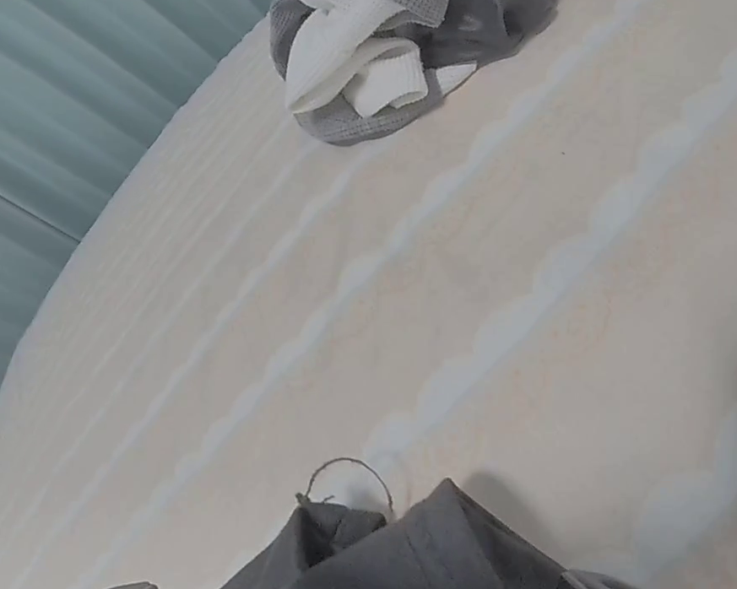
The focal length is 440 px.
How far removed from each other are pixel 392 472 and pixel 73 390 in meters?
0.466

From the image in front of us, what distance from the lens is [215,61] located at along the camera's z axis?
4.196ft

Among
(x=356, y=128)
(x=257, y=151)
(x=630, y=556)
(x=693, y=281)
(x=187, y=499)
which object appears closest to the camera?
(x=630, y=556)

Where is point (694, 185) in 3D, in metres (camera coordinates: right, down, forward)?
(0.105, -0.038, 0.124)

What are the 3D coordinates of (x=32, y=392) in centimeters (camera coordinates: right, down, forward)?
(-58.8, 15.3, 63.0)

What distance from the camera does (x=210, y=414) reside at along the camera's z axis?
8.79 inches

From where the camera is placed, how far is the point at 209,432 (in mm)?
216

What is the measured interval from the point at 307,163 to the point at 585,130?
0.630ft

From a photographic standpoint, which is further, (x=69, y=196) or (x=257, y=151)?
(x=69, y=196)

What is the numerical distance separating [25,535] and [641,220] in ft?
1.917

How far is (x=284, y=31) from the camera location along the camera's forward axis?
320 mm

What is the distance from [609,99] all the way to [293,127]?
262 millimetres

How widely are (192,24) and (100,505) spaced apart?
54.91 inches

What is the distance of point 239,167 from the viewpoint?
408 millimetres

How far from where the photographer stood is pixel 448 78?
23.6 cm

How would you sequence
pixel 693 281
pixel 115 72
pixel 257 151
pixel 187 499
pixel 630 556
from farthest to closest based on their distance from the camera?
pixel 115 72, pixel 257 151, pixel 187 499, pixel 693 281, pixel 630 556

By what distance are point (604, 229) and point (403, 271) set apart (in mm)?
81

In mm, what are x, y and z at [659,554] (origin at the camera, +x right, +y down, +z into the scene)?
(70, 58, 81)

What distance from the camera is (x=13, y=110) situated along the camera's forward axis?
110.4 centimetres

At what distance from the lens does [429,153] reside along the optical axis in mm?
220

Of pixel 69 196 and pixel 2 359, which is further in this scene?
pixel 2 359

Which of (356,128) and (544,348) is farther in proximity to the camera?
(356,128)

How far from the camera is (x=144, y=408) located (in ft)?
0.931
